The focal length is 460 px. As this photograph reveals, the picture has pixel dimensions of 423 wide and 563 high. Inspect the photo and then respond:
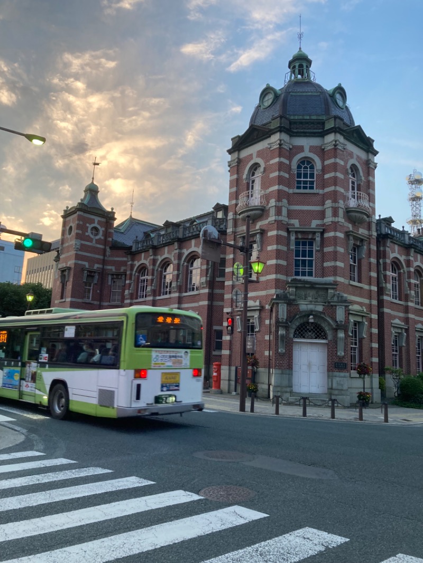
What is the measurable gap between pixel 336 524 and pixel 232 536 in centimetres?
126

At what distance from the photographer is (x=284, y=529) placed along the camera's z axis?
4840mm

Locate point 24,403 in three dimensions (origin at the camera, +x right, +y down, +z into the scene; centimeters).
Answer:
(-656, 426, 1605)

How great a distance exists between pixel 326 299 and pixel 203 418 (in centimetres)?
1115

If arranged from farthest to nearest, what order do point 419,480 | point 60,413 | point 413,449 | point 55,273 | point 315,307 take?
point 55,273 → point 315,307 → point 60,413 → point 413,449 → point 419,480

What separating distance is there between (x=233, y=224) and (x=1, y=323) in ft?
49.0

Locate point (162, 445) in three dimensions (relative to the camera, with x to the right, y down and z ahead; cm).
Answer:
(-102, 338, 944)

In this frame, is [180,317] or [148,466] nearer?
[148,466]

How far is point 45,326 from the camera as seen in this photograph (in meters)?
13.7

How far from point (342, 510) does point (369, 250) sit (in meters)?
22.4

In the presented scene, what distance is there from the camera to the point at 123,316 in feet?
36.6

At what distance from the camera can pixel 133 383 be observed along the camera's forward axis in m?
10.8

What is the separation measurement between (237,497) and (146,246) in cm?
3079

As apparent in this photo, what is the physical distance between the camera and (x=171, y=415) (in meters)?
14.5

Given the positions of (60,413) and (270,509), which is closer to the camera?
(270,509)

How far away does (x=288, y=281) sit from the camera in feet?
75.4

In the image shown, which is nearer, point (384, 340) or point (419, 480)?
point (419, 480)

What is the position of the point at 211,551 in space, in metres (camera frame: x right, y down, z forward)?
(0.00, 2.50, 4.23)

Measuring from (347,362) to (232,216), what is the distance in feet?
34.9

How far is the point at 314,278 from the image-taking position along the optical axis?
77.9 ft

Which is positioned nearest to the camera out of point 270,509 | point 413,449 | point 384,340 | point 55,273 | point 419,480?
point 270,509

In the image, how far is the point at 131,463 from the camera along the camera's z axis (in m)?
7.72

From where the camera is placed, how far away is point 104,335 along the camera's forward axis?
11484 millimetres
